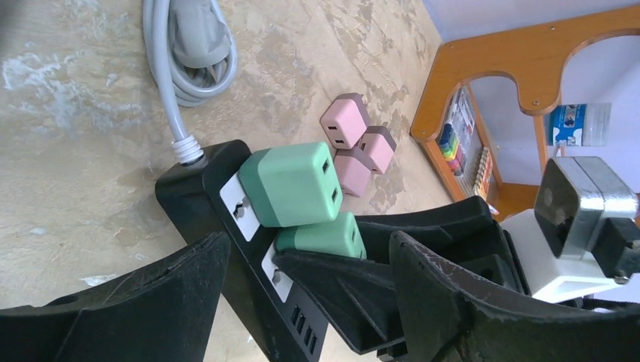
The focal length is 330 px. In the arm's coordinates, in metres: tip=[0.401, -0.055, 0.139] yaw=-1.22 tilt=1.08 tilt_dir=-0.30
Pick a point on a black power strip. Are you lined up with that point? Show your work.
Black power strip: pixel (287, 323)
Spot straight below the gripper: (250, 227)
Error right in the image ≈ 0.023 m
Error up in the image ≈ -0.060 m
Image right, in the arm's axes = (cos(yaw), sin(yaw)) = (cos(-1.22), sin(-1.22)) = (0.344, -0.939)
Image up, in the arm's axes = (-sin(yaw), cos(yaw)) = (0.939, 0.344)
Move = error right · image right + error up · image up = 0.023 · (0.344, -0.939) + (-0.060) · (0.939, 0.344) = (-0.048, -0.042) m
New position = tip + move = (0.401, -0.055) + (-0.048, -0.042) = (0.353, -0.097) m
Distance to move = √((-0.048)² + (-0.042)²) = 0.064 m
Lined up (within 0.02 m)? 0.064 ≥ 0.02, so no
